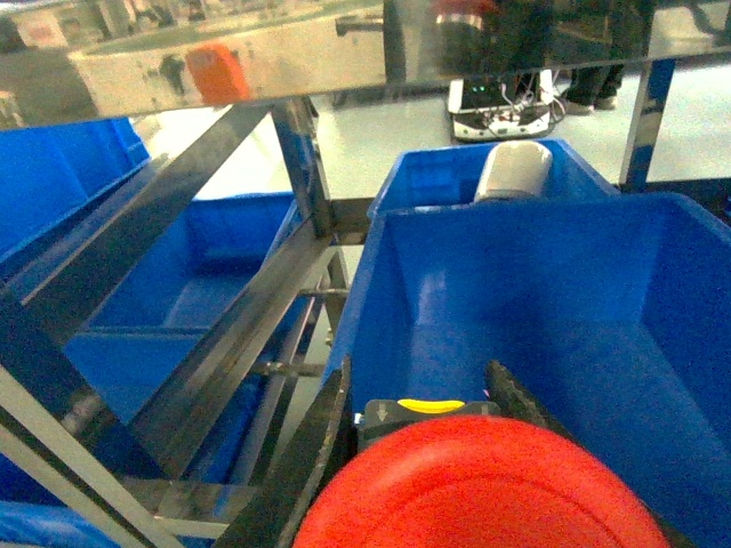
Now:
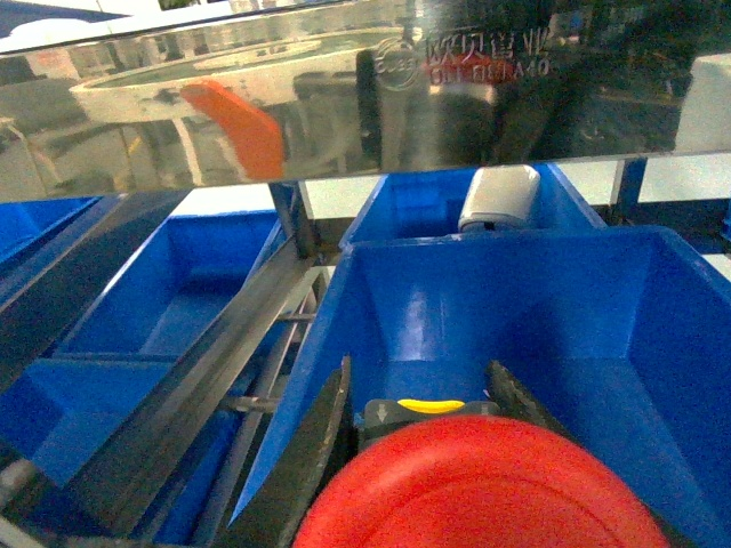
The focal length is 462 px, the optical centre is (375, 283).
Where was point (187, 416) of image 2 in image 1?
[222, 378]
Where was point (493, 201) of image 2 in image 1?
[508, 178]
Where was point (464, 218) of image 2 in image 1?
[479, 195]
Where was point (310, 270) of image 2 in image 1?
[326, 249]
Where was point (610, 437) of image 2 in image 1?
[626, 391]
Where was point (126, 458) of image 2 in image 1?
[171, 412]
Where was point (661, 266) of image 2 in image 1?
[675, 230]
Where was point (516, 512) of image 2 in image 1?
on the gripper
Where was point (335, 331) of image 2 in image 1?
[371, 289]
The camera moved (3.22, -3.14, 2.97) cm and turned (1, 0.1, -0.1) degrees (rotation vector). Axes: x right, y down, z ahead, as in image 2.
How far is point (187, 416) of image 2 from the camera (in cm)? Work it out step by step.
In image 1: (222, 378)
Lens distortion: small
Corrected for the turn = (222, 378) rotated by (-1, -0.1, 0.1) degrees = (220, 386)
Parallax in x = 220 - 187 = 33 px
Pixels from centre = 220 - 375 = -155 px
Depth = (focal length · move right - pixels from centre · move ahead) / parallax = (462 · 3.22 - (-155) · 2.97) / 33 = (1487.64 - (-460.35)) / 33 = 1947.99 / 33 = 59.0 cm
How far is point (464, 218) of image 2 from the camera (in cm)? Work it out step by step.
In image 1: (479, 195)
Lens distortion: small
Corrected for the turn = (479, 195) rotated by (-1, -0.1, 0.1) degrees = (478, 204)
Parallax in x = 478 - 464 = 14 px
Pixels from centre = 478 - 375 = 103 px
Depth = (focal length · move right - pixels from centre · move ahead) / parallax = (462 · 3.22 - 103 · 2.97) / 14 = (1487.64 - 305.91) / 14 = 1181.73 / 14 = 84.4 cm
